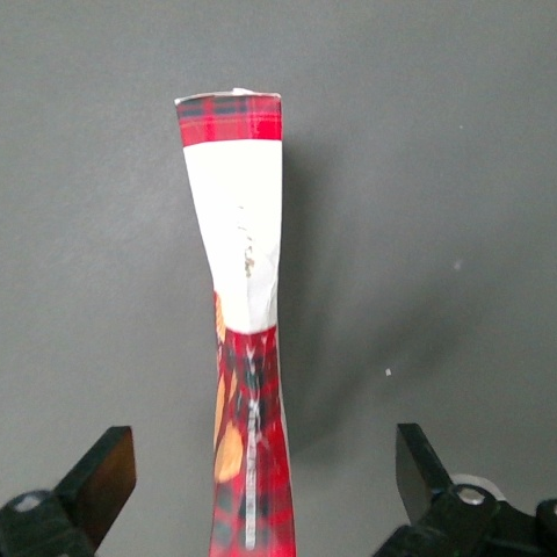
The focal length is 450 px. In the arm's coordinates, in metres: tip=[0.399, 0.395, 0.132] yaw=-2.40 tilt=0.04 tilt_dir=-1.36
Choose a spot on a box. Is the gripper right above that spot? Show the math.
Box: pixel (245, 348)
Spot straight below the gripper: (264, 397)
Offset right in the picture ~ -0.008 m
Offset up in the picture ~ 0.022 m
Picture right, in the arm's axes = (cos(yaw), sin(yaw)) = (cos(-2.40), sin(-2.40)) = (-0.737, -0.675)
Picture up, in the arm's axes = (-sin(yaw), cos(yaw)) = (0.675, -0.737)
Move = offset right * picture right + offset up * picture up = -0.008 * (-0.737, -0.675) + 0.022 * (0.675, -0.737) = (0.021, -0.011) m
Goal = tip + move = (0.399, 0.395) + (0.021, -0.011) = (0.420, 0.384) m
Length of the move = sqrt(0.021**2 + (-0.011)**2) = 0.024 m
Lined up (within 0.02 m)? 0.024 >= 0.02, so no
